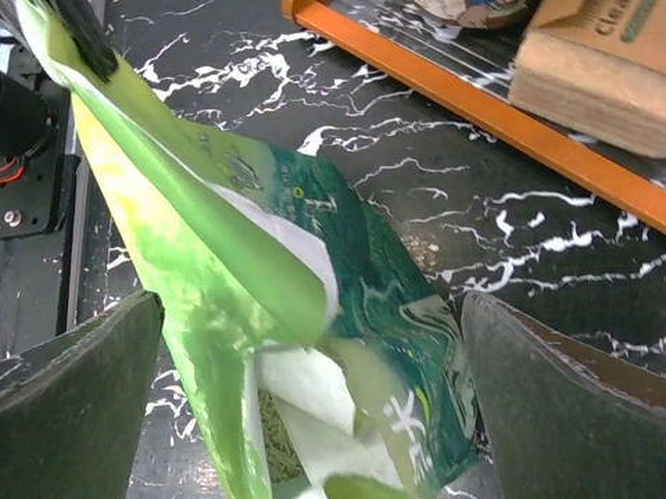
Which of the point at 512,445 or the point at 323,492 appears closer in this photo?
the point at 512,445

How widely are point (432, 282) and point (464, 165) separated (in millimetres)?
85

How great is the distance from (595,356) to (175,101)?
1.397ft

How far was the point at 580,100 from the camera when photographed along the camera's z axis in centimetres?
31.1

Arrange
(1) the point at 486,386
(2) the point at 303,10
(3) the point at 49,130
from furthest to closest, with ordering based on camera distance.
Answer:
(3) the point at 49,130, (2) the point at 303,10, (1) the point at 486,386

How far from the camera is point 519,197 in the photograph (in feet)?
1.185

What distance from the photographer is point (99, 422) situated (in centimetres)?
10.5

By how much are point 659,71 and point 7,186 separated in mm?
498

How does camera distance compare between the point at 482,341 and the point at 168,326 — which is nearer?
the point at 482,341

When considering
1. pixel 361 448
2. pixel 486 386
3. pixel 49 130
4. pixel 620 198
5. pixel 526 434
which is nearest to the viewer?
pixel 526 434

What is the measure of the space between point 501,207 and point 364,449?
9.17 inches

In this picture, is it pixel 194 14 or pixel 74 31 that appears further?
pixel 194 14

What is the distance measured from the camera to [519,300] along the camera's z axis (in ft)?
1.132

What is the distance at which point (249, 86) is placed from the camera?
0.440 m

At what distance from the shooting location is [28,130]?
17.73 inches

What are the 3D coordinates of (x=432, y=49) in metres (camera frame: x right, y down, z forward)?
(0.074, -0.150, 0.403)

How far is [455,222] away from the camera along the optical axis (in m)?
0.368

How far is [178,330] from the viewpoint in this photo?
0.159m

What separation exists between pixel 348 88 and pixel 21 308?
0.322 meters

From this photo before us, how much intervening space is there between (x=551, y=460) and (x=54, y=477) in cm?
8.4

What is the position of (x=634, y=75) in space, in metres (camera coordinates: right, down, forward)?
(0.162, -0.093, 0.290)

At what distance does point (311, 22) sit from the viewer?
41.2 cm

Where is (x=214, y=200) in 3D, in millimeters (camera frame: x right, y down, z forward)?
(-28, -12, 128)
